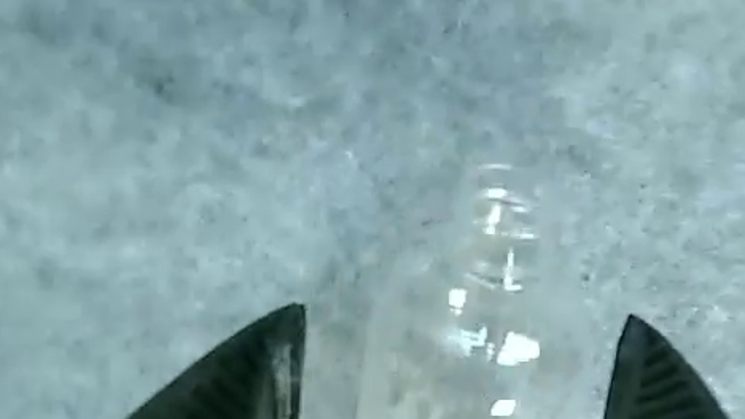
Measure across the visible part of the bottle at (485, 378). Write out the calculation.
Real size ≈ 4.8 cm
Endpoints: (364, 362), (577, 391)
Size in pixels = sqrt((577 - 364)^2 + (391 - 362)^2) = 215 px
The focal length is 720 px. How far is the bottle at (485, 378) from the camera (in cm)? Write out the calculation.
Depth = focal length * real size / size in pixels = 720 * 4.8 / 215 = 16.1 cm
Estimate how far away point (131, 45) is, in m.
0.133
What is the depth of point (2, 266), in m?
0.157
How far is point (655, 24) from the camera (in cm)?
12.5
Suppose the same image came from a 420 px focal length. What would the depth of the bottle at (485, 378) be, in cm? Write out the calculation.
Depth = focal length * real size / size in pixels = 420 * 4.8 / 215 = 9.4 cm
